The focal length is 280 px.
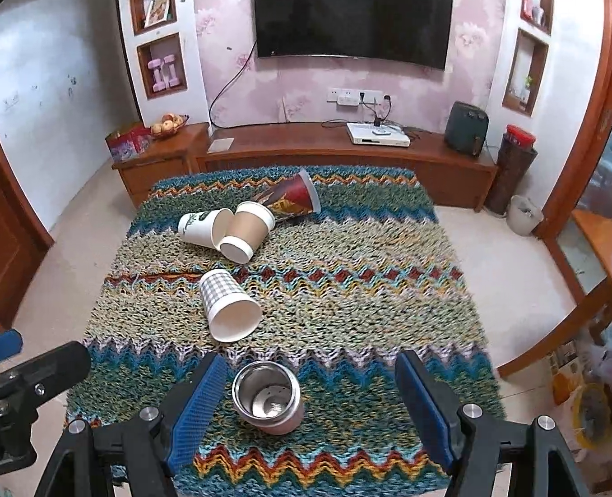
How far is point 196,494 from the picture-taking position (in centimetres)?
21.3

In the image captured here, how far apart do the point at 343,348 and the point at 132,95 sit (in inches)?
137.65

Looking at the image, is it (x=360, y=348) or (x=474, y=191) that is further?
(x=474, y=191)

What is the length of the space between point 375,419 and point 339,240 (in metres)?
0.30

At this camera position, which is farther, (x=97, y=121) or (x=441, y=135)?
(x=97, y=121)

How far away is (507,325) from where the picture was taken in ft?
3.48

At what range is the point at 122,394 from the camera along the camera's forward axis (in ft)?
0.97

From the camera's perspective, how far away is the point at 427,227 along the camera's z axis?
510 millimetres

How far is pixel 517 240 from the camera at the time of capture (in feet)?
4.83

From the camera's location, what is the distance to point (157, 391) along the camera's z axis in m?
0.30

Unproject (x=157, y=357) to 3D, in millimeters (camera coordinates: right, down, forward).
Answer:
(-218, 153, 342)

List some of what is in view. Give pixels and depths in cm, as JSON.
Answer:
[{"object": "pink steel-lined tumbler", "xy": [268, 403], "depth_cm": 28.5}, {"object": "shaggy zigzag-striped rug", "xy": [353, 306], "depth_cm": 39.4}, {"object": "grey checked paper cup", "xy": [228, 308], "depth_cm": 32.1}]

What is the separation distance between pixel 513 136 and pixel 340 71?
1.11 metres

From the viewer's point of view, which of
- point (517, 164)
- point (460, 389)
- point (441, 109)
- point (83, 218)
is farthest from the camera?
point (83, 218)

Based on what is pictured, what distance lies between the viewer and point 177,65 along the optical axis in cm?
127.4

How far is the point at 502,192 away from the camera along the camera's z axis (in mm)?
1488

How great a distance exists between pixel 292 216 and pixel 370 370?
0.30 m

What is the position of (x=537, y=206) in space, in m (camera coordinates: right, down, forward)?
(1.643, -0.365, 1.475)
